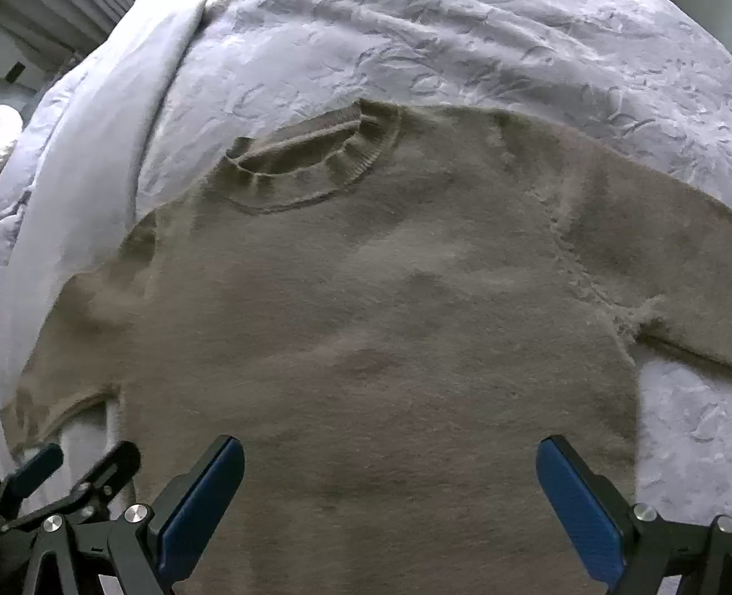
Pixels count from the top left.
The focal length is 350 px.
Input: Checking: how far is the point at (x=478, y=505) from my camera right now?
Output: Around 161 millimeters
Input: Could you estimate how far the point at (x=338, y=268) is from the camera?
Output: Around 228 millimeters
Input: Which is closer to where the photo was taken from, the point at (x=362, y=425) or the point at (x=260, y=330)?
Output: The point at (x=362, y=425)
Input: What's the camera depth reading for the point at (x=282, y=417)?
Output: Around 207 millimeters
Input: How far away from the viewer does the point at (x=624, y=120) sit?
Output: Around 204 millimeters
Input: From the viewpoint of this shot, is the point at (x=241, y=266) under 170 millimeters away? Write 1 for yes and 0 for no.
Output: 0
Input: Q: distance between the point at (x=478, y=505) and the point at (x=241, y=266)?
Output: Around 225 millimeters
